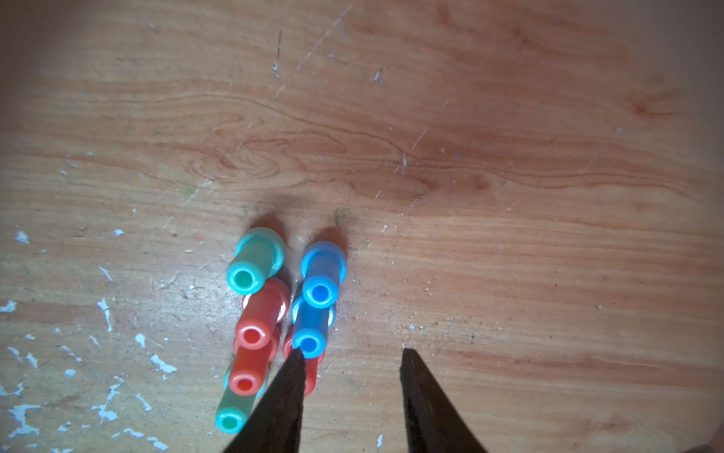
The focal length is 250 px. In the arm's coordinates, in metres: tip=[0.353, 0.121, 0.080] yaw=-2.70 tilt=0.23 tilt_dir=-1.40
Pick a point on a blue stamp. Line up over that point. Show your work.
Blue stamp: at (313, 328)
Going straight down, the gripper lands at: (350, 281)
Error right in the picture ≈ -0.020 m
Error up in the picture ≈ -0.006 m
Picture right, in the arm's axes = (cos(yaw), sin(yaw)) = (cos(-2.70), sin(-2.70)) = (-0.904, -0.427)
Picture up, in the arm's axes = (-sin(yaw), cos(yaw)) = (0.427, -0.904)
Move = error right · picture right + error up · picture up = -0.020 · (-0.904, -0.427) + (-0.006) · (0.427, -0.904) = (0.016, 0.014) m
Target = tip + move = (0.353, 0.121) + (0.016, 0.014) = (0.369, 0.135) m
Length of the move = √(0.016² + 0.014²) = 0.021 m
Lined up before the move (within 0.02 m)? 0.021 ≥ 0.02, so no
